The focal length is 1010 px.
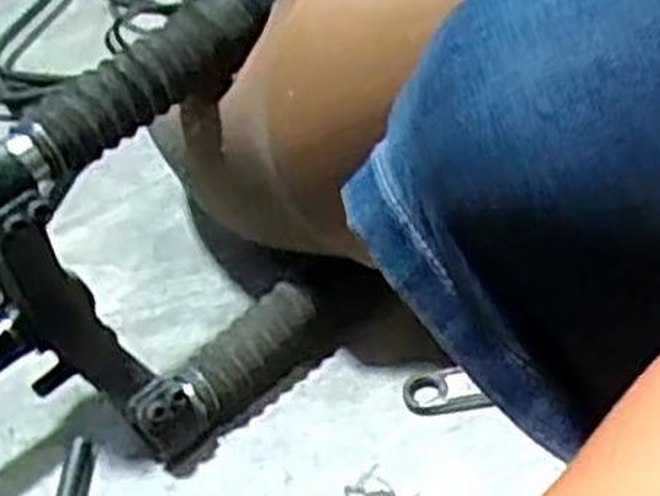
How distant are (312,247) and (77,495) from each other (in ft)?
0.721

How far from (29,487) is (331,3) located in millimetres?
357

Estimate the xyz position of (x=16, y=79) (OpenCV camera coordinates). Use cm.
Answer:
(-27.7, -14.9, 98.8)

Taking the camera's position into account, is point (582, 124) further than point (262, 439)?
No

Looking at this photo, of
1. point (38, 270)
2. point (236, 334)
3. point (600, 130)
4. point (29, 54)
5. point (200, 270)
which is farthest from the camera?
point (29, 54)

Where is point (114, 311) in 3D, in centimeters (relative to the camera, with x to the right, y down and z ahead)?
(-15.6, 4.8, 77.9)

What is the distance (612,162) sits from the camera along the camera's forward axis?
0.236 metres

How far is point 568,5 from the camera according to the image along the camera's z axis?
0.809 ft

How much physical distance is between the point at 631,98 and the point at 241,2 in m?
0.440

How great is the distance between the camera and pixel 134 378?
67.5 centimetres

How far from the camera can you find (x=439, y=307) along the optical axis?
0.899 ft

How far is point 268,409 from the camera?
0.693 meters

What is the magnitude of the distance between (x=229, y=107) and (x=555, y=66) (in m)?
0.446

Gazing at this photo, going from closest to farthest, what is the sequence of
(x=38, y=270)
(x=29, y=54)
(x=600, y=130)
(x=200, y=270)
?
(x=600, y=130) → (x=38, y=270) → (x=200, y=270) → (x=29, y=54)

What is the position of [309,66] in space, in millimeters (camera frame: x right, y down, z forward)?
(-11, -112, 651)

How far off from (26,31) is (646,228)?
3.040 feet

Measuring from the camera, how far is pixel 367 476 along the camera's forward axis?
642 millimetres

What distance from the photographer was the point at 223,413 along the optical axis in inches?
26.87

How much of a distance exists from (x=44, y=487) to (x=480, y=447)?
0.279m

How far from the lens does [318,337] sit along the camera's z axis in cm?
71.8

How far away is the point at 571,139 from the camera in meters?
0.236

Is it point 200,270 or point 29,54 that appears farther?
point 29,54

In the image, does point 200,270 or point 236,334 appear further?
point 200,270
